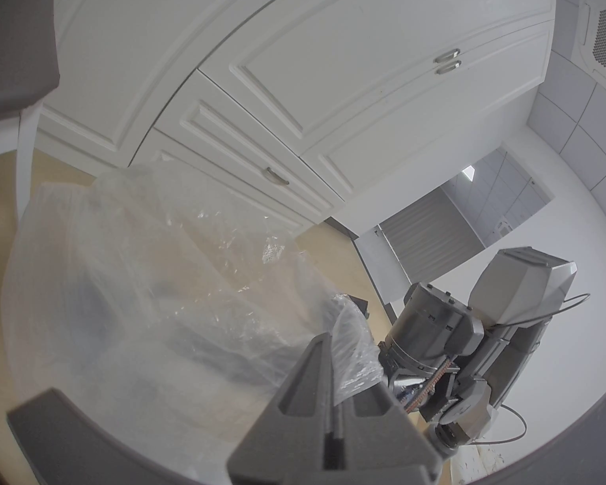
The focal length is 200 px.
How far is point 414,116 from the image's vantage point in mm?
595

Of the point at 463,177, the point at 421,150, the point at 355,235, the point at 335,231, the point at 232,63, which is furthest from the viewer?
the point at 463,177

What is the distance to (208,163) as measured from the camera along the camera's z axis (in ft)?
1.863

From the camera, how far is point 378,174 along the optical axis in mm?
838

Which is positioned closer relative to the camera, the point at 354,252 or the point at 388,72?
the point at 388,72

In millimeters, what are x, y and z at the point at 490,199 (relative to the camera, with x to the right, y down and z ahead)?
(4163, -949, 3367)

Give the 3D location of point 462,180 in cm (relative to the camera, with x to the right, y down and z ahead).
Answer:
(412.1, -160.8, 419.9)

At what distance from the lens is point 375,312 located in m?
1.828

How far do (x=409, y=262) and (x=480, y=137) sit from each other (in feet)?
16.442

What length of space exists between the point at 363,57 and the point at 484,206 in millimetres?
5449

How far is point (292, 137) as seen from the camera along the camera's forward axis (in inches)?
22.69

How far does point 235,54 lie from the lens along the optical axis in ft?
1.115

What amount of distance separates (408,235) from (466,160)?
462.2 cm

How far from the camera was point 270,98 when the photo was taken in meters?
0.457

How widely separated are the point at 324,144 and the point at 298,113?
14.9 cm

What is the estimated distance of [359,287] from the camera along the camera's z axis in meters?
1.880

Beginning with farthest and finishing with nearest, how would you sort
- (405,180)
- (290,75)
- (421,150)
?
(405,180), (421,150), (290,75)

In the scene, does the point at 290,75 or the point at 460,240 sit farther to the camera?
the point at 460,240

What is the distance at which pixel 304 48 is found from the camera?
0.359 meters

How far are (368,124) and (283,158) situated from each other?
0.307m

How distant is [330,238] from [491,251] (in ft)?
5.437

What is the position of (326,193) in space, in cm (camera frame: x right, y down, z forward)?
(9.9, -20.8, 84.9)

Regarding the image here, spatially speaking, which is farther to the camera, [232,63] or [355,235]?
[355,235]
